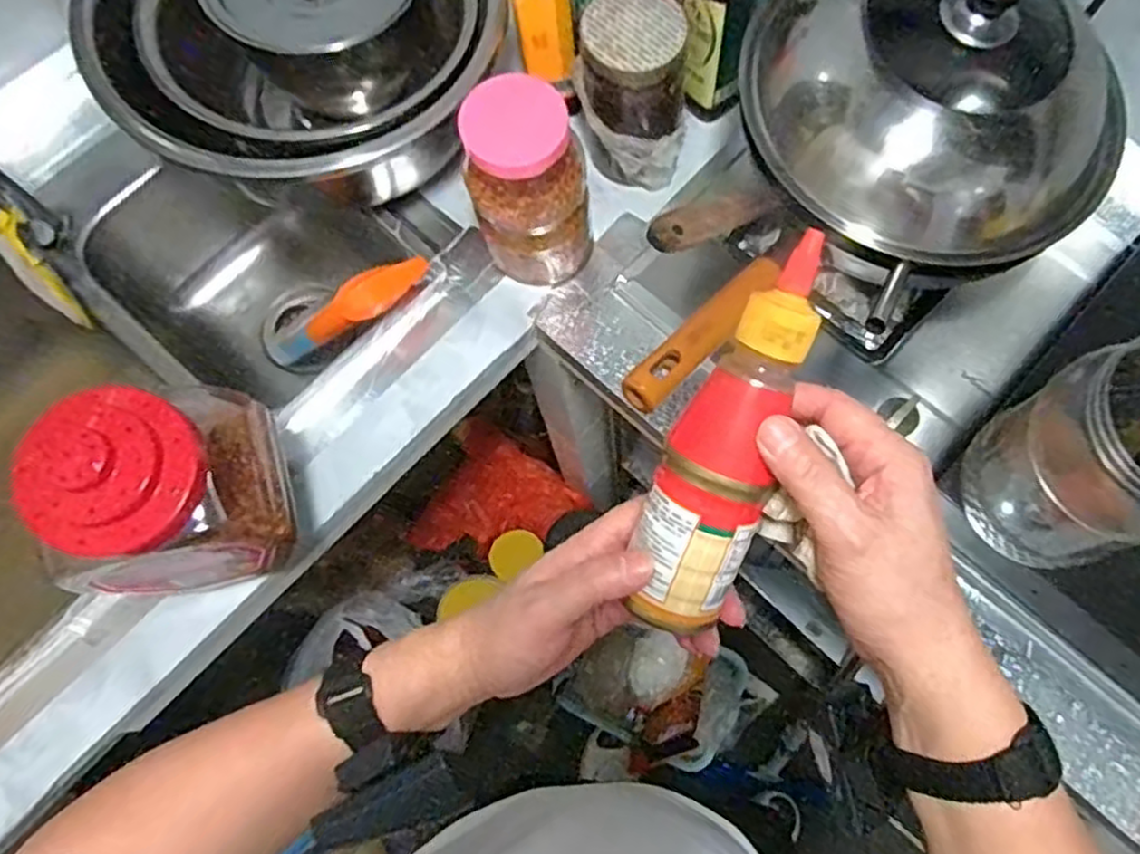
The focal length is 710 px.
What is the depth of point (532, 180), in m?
0.614
